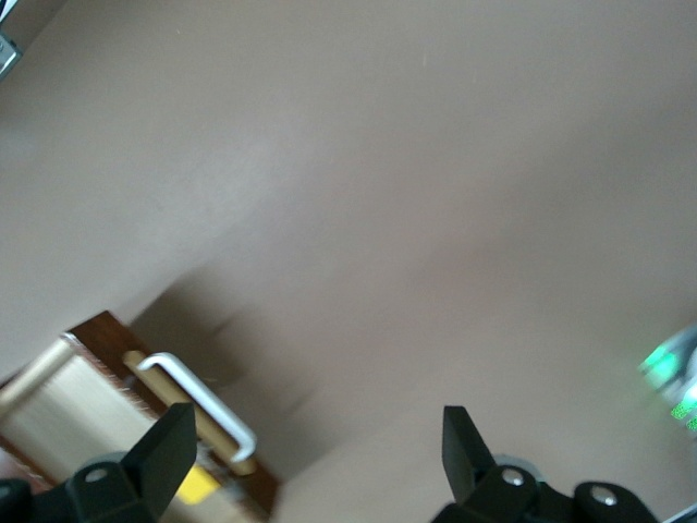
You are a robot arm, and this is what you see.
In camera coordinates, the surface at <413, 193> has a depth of 0.567 meters.
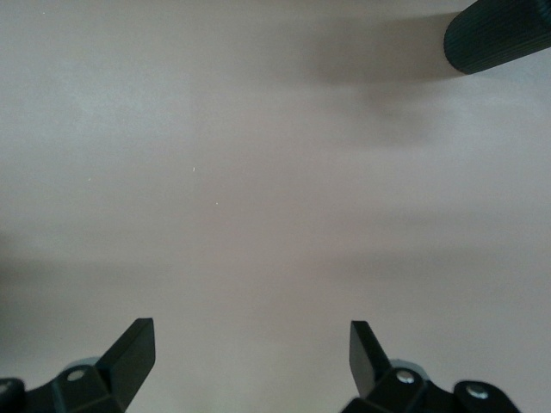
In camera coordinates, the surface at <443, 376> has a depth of 0.627 meters.
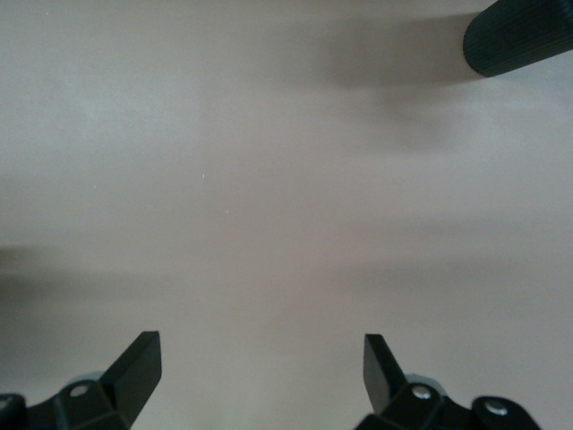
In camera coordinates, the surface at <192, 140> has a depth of 0.533 meters.
